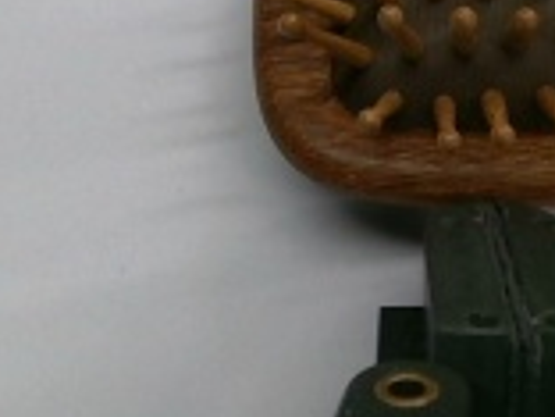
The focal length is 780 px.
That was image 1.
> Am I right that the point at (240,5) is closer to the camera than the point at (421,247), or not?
no
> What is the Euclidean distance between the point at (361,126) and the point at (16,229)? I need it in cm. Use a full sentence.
Going straight from the point at (361,126) to the point at (16,229) covers 6.0 cm.
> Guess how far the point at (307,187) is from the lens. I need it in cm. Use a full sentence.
From the lens, the point at (307,187) is about 12.4 cm away.
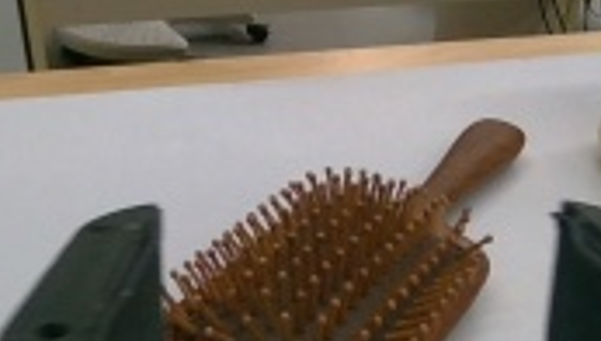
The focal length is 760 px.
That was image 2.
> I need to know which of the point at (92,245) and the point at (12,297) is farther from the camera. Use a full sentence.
Comparing the point at (92,245) with the point at (12,297), the object at greater depth is the point at (12,297).
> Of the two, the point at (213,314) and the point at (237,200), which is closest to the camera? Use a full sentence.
Depth-wise, of the point at (213,314) and the point at (237,200), the nearer is the point at (213,314).
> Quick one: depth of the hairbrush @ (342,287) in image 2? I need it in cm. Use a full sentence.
The camera sees the hairbrush @ (342,287) in image 2 at a depth of 24.7 cm.
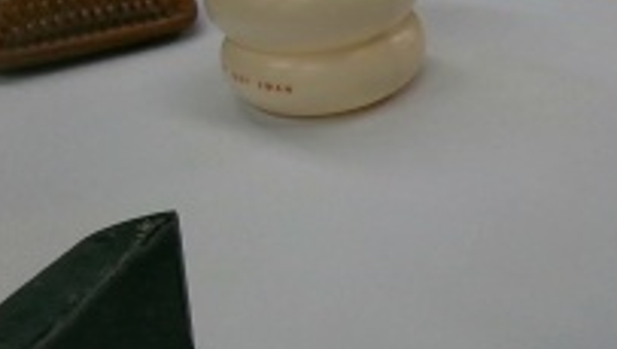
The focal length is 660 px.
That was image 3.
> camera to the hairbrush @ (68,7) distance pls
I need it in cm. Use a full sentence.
The hairbrush @ (68,7) has a depth from the camera of 43.0 cm.
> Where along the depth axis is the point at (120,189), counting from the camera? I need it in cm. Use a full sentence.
The point at (120,189) sits 29.8 cm from the camera.
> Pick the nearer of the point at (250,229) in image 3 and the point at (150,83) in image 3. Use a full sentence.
From the camera's viewpoint, the closer of the point at (250,229) in image 3 and the point at (150,83) in image 3 is the point at (250,229) in image 3.
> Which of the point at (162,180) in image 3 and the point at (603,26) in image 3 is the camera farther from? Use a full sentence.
Of the point at (162,180) in image 3 and the point at (603,26) in image 3, the one with the larger depth is the point at (603,26) in image 3.
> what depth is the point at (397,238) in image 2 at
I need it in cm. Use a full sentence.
Seen from the camera, the point at (397,238) in image 2 lies at a depth of 27.0 cm.
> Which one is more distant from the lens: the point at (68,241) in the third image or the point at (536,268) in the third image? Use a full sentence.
Between the point at (68,241) in the third image and the point at (536,268) in the third image, the one lying at greater depth is the point at (68,241) in the third image.
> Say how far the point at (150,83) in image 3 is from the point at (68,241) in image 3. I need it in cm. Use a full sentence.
The point at (150,83) in image 3 and the point at (68,241) in image 3 sit about 14.0 cm from each other.
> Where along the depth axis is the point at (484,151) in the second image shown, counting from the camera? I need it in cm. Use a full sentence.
The estimated depth of the point at (484,151) in the second image shown from the camera is 36.3 cm.
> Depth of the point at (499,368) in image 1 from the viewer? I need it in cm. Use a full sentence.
The point at (499,368) in image 1 appears at a camera distance of 7.0 cm.
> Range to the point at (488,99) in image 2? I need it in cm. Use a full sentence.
From where the picture was taken, the point at (488,99) in image 2 is about 46.1 cm away.
